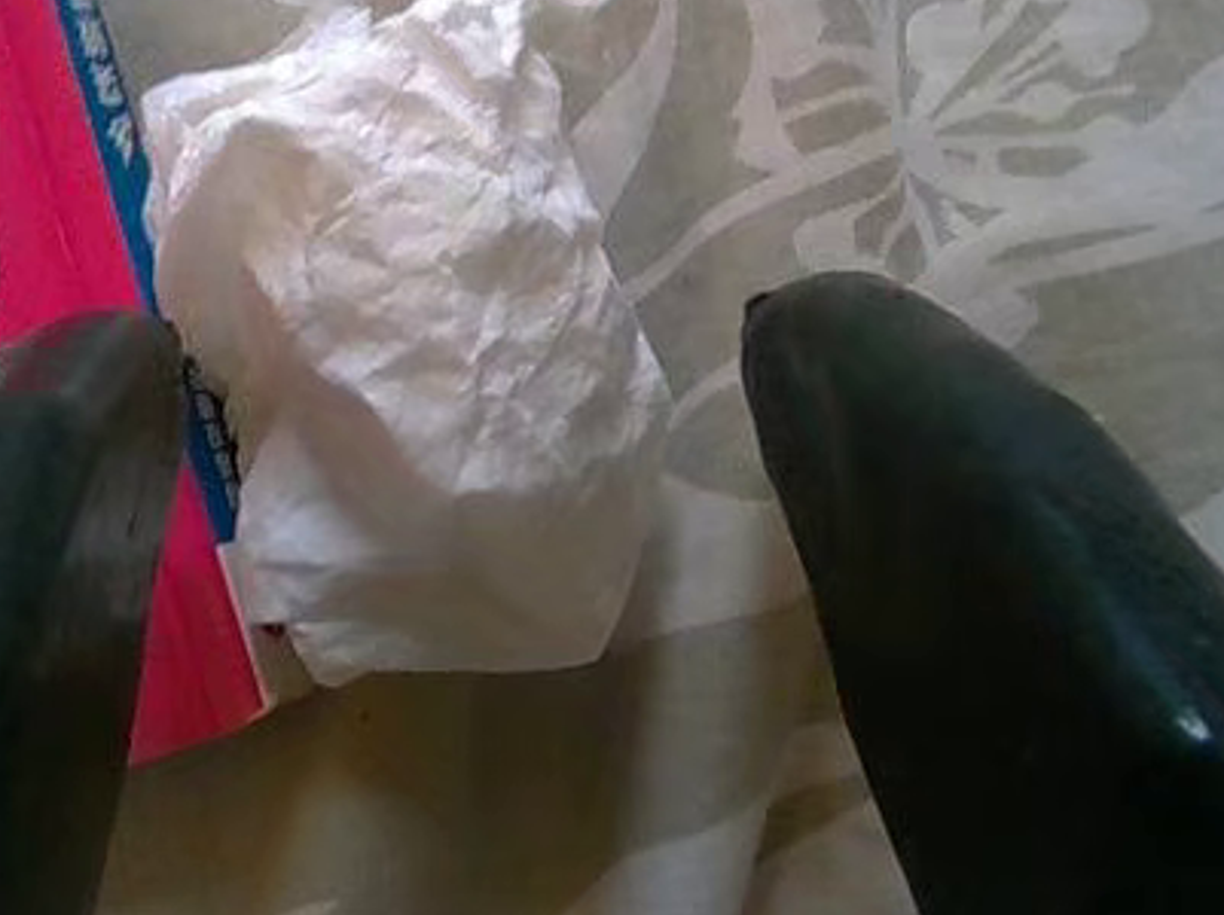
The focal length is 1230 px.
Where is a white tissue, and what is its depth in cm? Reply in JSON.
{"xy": [389, 282], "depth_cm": 9.3}
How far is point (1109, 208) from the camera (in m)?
0.13
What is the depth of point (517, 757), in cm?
12.6
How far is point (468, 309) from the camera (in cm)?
9.3
